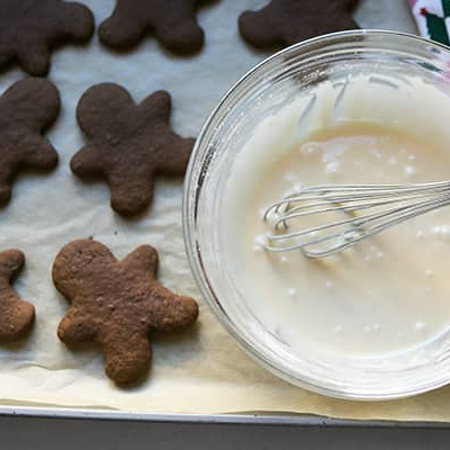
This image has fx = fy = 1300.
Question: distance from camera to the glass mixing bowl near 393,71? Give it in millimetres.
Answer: 857 millimetres

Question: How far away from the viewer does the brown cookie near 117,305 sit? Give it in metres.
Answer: 0.841 metres

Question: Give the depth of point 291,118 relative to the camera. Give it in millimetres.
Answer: 851 millimetres

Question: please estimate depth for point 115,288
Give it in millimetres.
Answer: 842 millimetres

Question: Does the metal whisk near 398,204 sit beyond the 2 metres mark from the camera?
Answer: no

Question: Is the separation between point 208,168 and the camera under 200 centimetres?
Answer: yes

